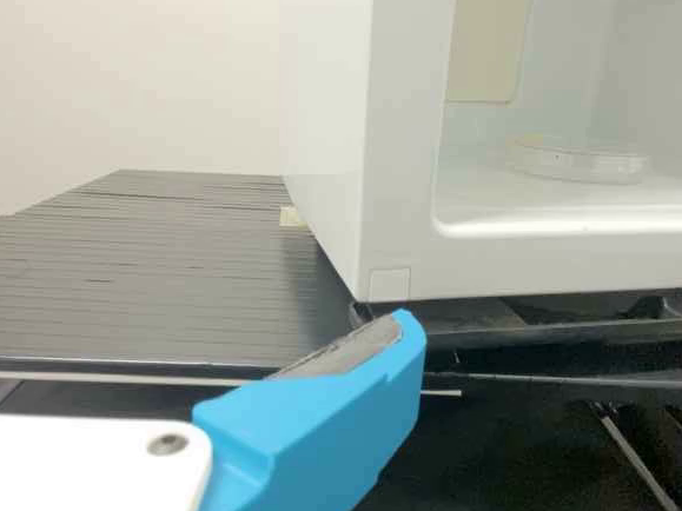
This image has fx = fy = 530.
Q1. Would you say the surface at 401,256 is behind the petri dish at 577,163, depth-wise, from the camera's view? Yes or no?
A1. No

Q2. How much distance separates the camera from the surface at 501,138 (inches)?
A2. 20.3 inches

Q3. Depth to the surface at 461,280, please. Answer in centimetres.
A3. 25.0 centimetres

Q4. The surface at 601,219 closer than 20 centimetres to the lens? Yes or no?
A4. No

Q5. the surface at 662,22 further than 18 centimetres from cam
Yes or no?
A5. Yes

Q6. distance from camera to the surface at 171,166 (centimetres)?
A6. 100.5 centimetres

